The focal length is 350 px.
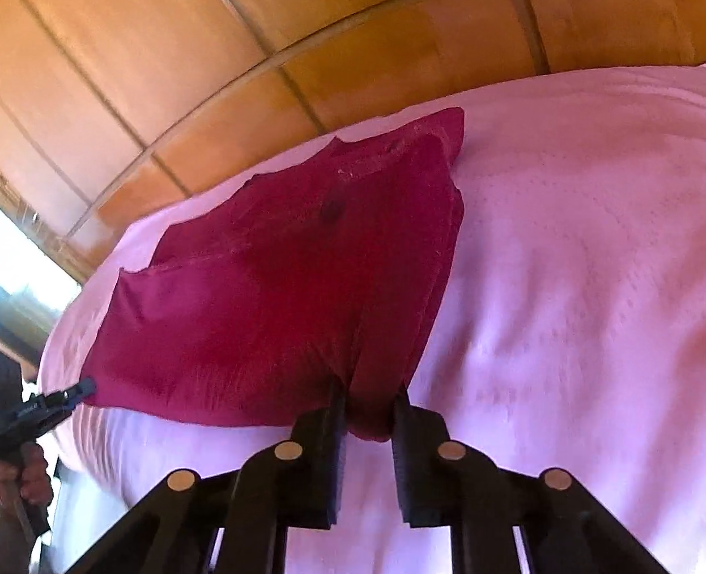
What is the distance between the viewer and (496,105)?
368 millimetres

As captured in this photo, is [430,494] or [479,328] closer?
[430,494]

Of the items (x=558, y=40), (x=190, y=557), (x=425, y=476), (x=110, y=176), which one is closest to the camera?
(x=190, y=557)

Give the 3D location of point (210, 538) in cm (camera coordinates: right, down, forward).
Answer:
(-3.3, 5.6, 5.9)

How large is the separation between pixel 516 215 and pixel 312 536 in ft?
0.915

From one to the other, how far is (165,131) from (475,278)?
719mm

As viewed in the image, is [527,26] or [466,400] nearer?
[466,400]

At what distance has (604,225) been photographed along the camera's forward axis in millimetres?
209

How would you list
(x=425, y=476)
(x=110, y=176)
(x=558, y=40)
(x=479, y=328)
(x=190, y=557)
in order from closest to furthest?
(x=190, y=557), (x=425, y=476), (x=479, y=328), (x=558, y=40), (x=110, y=176)

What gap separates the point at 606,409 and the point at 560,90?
38.4 centimetres

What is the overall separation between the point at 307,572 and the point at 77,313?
936 mm

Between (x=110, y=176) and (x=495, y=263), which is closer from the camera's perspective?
(x=495, y=263)

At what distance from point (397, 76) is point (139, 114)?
556 millimetres

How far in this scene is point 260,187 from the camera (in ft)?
1.494

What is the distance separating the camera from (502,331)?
0.689 feet

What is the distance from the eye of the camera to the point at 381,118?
50.0 cm

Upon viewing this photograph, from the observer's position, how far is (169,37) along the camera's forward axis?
461mm

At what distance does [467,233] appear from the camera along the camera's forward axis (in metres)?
0.270

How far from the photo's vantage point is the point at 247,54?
492 mm

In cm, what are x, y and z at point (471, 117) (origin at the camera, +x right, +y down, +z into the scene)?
(14.1, -20.6, 37.1)

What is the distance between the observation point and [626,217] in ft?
0.663

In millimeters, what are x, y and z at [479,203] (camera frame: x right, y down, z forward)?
(108, -72, 283)

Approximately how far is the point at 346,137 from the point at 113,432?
0.541 m
